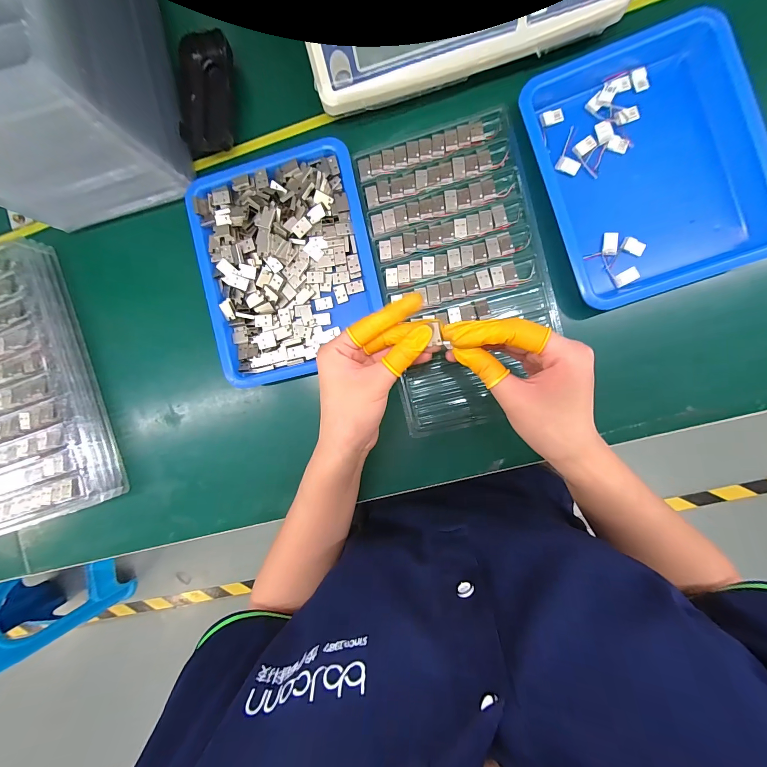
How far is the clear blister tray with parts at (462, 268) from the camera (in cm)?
32.6
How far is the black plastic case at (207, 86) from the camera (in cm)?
33.9
